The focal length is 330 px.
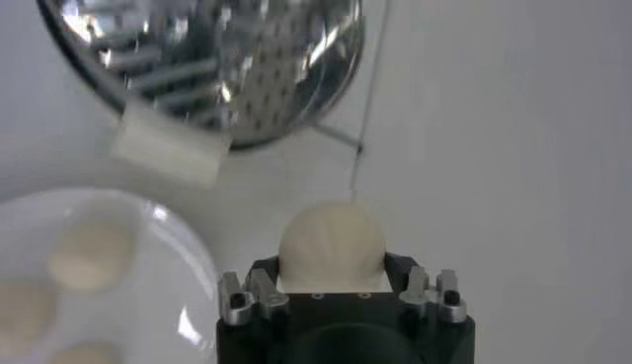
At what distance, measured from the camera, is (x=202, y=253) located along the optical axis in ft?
1.432

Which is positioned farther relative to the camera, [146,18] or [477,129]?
[477,129]

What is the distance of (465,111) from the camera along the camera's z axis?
668 mm

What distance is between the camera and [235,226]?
0.487m

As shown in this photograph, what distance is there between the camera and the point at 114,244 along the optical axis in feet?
1.312

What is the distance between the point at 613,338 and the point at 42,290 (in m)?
1.223

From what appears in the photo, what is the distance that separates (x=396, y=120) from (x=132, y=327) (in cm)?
52.5

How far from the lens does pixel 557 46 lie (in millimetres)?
841

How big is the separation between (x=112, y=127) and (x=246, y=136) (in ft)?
0.639

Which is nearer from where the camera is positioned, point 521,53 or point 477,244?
point 477,244

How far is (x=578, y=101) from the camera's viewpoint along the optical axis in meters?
0.847

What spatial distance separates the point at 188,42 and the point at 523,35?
832 mm

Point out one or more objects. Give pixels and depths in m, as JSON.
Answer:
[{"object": "bun", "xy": [333, 244], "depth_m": 0.223}]

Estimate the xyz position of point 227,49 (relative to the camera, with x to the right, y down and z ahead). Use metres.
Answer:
(-0.098, -0.149, 0.349)

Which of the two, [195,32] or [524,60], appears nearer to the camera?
[195,32]

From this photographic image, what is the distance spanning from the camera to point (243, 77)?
1.174ft

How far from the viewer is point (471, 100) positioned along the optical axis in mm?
680

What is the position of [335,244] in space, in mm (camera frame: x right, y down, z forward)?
(11, 39, 223)
